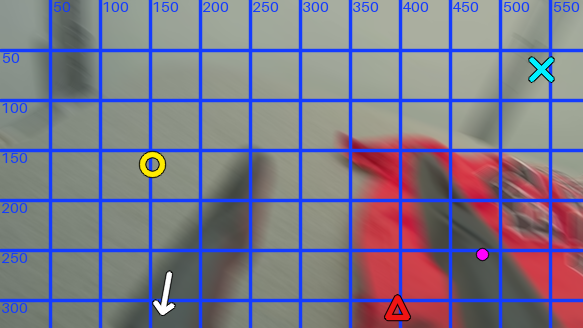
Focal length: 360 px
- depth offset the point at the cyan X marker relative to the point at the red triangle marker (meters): 0.51
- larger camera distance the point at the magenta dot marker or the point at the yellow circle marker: point at the yellow circle marker
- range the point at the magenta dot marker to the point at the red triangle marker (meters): 0.17
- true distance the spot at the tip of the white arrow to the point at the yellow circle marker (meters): 0.28
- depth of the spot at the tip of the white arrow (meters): 0.06
